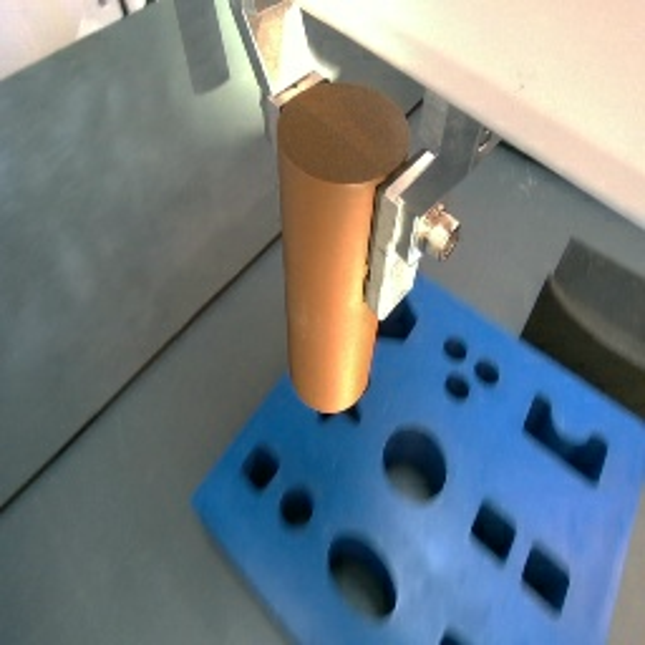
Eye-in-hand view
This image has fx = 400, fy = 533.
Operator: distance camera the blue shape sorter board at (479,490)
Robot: I'd say 25.7 centimeters.
